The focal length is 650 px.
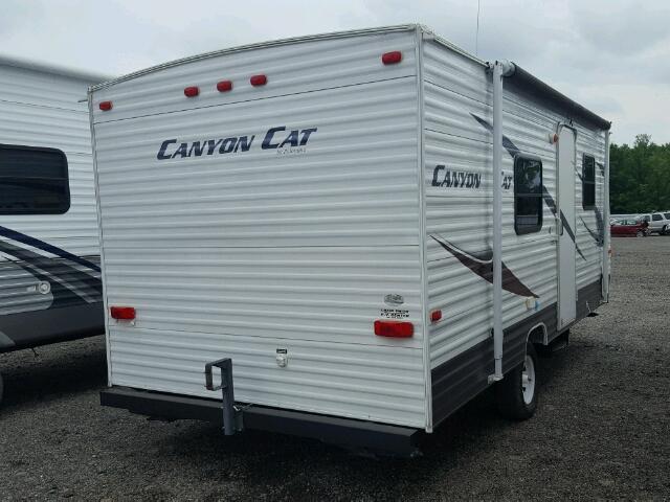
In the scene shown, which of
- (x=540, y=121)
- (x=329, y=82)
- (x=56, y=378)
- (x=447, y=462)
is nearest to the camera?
(x=329, y=82)

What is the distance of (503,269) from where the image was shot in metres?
4.80

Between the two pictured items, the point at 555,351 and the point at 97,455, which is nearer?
the point at 97,455

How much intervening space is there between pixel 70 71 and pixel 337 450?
460cm

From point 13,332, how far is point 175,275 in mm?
2318

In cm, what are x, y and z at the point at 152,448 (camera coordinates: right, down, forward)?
(-142, 153, 506)

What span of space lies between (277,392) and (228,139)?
167cm

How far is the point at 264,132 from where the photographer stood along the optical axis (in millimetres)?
4133

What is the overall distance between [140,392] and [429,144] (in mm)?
2746

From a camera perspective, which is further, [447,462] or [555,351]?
[555,351]

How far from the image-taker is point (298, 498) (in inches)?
160

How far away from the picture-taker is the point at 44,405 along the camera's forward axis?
251 inches

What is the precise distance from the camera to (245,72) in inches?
165

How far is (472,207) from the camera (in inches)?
171

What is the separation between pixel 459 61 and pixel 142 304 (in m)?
2.77

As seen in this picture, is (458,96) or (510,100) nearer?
(458,96)

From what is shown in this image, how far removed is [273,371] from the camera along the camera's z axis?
417 centimetres

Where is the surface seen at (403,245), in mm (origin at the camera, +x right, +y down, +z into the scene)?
(388, -33, 3689)

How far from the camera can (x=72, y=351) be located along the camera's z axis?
29.6ft

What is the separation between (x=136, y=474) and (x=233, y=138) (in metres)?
2.43

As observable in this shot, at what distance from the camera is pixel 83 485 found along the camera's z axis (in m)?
4.40

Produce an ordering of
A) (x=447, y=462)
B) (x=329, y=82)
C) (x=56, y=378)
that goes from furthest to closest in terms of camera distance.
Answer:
(x=56, y=378) > (x=447, y=462) > (x=329, y=82)

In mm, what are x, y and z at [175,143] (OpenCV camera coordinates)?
(-1101, -740, 4504)
